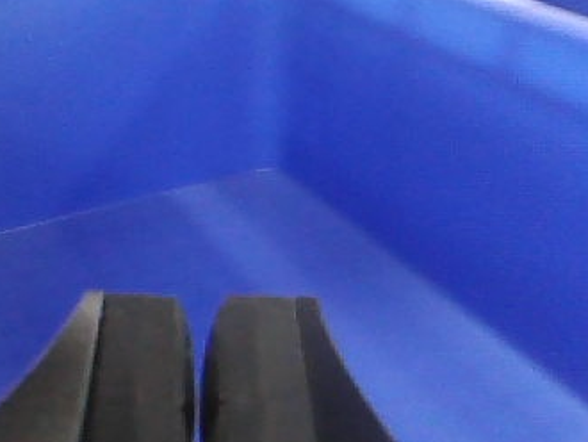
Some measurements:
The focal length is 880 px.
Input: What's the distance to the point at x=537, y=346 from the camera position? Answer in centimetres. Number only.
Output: 40.2
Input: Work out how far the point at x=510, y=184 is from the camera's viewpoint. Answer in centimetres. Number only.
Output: 38.5
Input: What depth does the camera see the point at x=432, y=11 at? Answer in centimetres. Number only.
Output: 39.7
